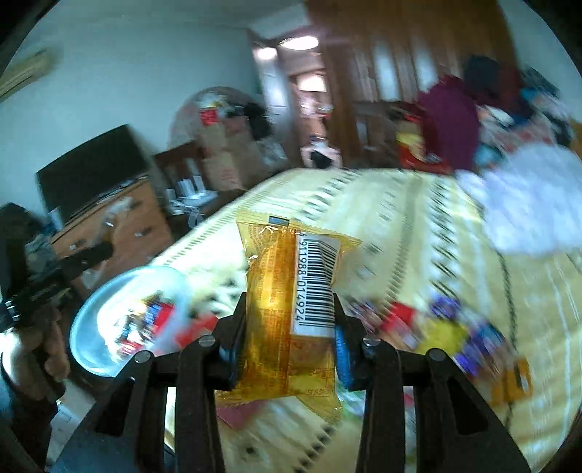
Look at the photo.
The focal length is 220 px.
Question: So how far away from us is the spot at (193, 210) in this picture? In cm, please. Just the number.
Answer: 141.6

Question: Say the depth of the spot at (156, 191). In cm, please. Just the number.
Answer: 142.3

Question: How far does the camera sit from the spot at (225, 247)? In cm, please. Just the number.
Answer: 74.6

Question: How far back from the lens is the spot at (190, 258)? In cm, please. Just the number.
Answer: 72.5

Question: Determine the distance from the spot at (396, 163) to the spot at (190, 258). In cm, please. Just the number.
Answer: 161.1

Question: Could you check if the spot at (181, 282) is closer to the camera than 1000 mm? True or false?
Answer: true

